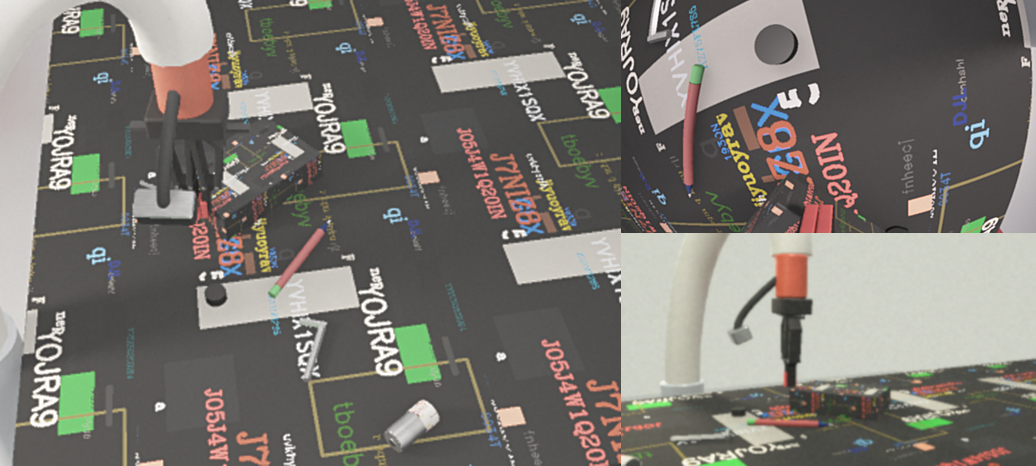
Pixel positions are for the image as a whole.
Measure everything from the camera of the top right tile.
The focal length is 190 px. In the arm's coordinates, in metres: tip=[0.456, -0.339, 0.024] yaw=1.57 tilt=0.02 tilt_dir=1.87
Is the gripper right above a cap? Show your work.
Cap: at (775, 44)
Spot straight below the gripper: (824, 179)
Offset right in the picture: about -0.022 m
Offset up in the picture: about 0.096 m
Picture right, in the arm's axes = (cos(yaw), sin(yaw)) = (cos(1.57), sin(1.57)) = (0.001, 1.000)
Picture up, in the arm's axes = (-sin(yaw), cos(yaw)) = (-1.000, 0.001)
Move = offset right * picture right + offset up * picture up = -0.022 * (0.001, 1.000) + 0.096 * (-1.000, 0.001) = (-0.096, -0.022) m
Goal = tip + move = (0.456, -0.339) + (-0.096, -0.022) = (0.360, -0.361) m
Length of the move = sqrt((-0.096)^2 + (-0.022)^2) = 0.098 m
Lined up (within 0.02 m)? 0.098 >= 0.02, so no
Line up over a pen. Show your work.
Pen: at (691, 123)
Spot straight below the gripper: (824, 179)
Offset right in the picture: about -0.101 m
Offset up in the picture: about 0.053 m
Picture right, in the arm's axes = (cos(yaw), sin(yaw)) = (cos(1.57), sin(1.57)) = (0.001, 1.000)
Picture up, in the arm's axes = (-sin(yaw), cos(yaw)) = (-1.000, 0.001)
Move = offset right * picture right + offset up * picture up = -0.101 * (0.001, 1.000) + 0.053 * (-1.000, 0.001) = (-0.053, -0.101) m
Goal = tip + move = (0.456, -0.339) + (-0.053, -0.101) = (0.403, -0.440) m
Length of the move = sqrt((-0.053)^2 + (-0.101)^2) = 0.114 m
Lined up before moving (within 0.02 m)? 0.114 >= 0.02, so no
